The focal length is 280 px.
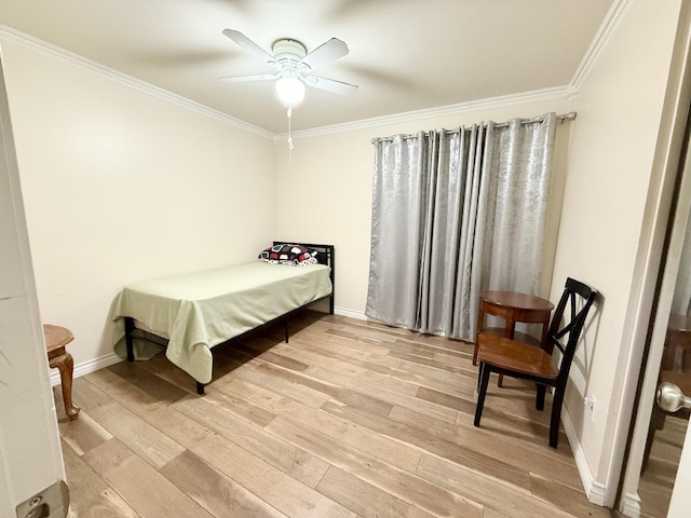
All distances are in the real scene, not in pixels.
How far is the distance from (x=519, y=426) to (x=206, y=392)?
2081mm

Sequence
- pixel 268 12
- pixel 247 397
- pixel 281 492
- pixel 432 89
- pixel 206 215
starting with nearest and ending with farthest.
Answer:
pixel 281 492
pixel 268 12
pixel 247 397
pixel 432 89
pixel 206 215

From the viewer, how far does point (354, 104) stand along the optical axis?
2.71 m

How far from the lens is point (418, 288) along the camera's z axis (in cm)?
305

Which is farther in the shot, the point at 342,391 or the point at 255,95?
the point at 255,95

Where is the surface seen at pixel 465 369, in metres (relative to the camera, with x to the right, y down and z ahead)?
(1.01, 0.93, 2.38)

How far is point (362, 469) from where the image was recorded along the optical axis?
1.44m

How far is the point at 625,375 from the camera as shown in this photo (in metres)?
1.17

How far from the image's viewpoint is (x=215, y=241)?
10.2ft

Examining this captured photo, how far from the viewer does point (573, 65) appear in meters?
1.99

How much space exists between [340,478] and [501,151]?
2.75 meters

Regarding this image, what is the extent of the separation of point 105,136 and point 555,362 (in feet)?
12.3

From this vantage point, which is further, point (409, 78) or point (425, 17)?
point (409, 78)

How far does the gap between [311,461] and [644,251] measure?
178 cm

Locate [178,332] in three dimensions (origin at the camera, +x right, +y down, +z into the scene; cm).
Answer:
(-114, 50, 193)

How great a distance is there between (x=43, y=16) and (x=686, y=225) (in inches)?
127

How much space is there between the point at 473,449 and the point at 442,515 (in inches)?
17.6

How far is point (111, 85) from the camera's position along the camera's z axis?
2195 mm

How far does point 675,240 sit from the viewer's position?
1.05 meters

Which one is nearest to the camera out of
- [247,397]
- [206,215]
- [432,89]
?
[247,397]

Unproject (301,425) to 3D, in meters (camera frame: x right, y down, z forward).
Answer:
(-0.27, 1.02, 1.73)

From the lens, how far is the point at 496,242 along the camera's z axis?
2.61m

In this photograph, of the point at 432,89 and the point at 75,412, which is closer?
the point at 75,412
